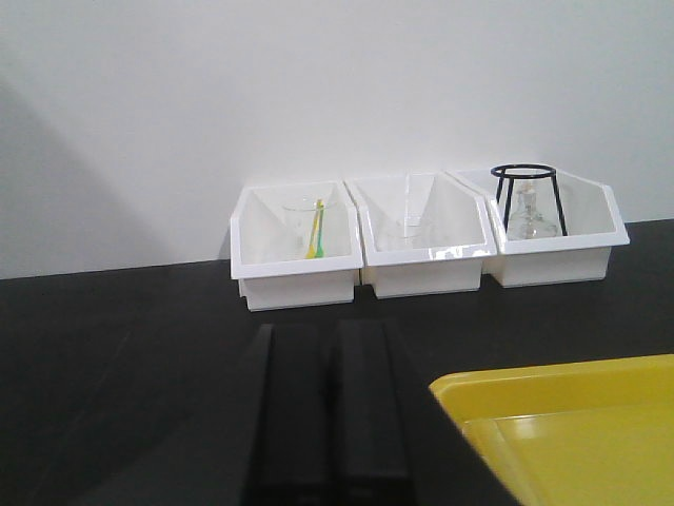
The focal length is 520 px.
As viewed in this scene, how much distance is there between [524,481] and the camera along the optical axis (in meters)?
0.350

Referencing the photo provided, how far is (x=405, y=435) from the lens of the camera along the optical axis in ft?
0.247

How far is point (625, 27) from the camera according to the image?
0.771m

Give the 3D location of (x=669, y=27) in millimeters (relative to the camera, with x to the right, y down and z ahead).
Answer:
(512, -302, 776)

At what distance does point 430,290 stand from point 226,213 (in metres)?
0.342

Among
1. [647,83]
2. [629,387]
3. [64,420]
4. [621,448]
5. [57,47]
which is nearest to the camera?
[621,448]

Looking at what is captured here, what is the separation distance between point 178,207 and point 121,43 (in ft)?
0.792

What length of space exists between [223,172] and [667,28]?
695 millimetres

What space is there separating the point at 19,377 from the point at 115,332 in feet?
0.350

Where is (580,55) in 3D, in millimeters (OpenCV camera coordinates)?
(379, -261, 779)

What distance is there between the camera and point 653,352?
1.604 feet

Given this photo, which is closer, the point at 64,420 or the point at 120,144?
the point at 64,420

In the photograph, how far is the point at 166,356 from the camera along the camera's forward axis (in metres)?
0.542

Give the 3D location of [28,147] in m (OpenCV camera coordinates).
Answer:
(-0.427, -0.121, 0.756)

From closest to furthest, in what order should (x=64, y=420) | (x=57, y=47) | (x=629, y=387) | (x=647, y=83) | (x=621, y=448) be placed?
(x=621, y=448) → (x=629, y=387) → (x=64, y=420) → (x=57, y=47) → (x=647, y=83)

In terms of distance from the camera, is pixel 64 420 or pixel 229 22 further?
pixel 229 22

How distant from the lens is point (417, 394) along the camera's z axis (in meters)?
0.086

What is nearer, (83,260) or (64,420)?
(64,420)

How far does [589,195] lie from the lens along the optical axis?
2.195 feet

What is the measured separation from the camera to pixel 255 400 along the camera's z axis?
0.279 ft

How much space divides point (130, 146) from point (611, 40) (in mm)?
727

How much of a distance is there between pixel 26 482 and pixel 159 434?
96mm

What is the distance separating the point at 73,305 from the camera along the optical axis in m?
0.690
